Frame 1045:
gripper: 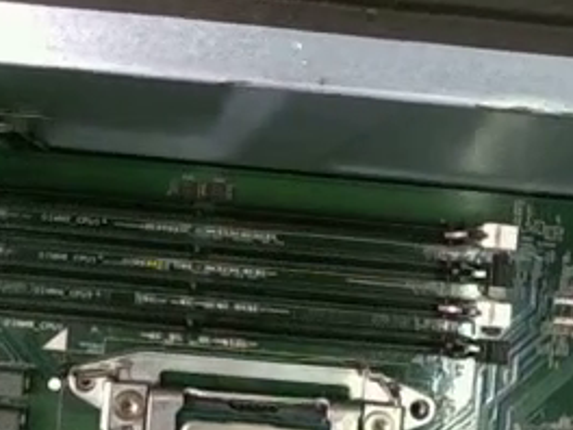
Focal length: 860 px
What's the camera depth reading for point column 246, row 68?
about 0.095 m
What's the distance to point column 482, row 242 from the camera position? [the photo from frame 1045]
about 0.238 m
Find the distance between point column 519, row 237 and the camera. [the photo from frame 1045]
about 0.256 m
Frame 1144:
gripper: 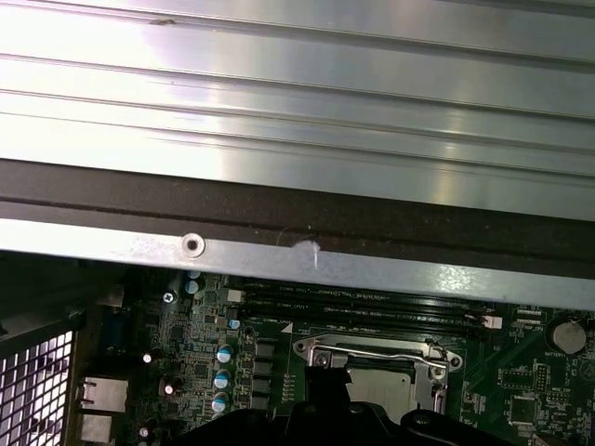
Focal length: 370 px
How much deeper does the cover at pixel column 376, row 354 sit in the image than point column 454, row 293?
about 0.143 m
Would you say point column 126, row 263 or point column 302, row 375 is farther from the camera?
point column 302, row 375
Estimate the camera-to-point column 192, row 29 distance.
about 0.249 m
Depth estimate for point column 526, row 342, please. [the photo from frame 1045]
about 0.255 m
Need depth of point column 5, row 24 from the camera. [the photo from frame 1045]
about 0.091 m
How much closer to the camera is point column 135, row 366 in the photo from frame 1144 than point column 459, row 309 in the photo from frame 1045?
0.038 m
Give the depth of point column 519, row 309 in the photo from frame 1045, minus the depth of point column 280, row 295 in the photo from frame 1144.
0.035 m
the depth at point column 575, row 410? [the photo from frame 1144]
about 0.224 m
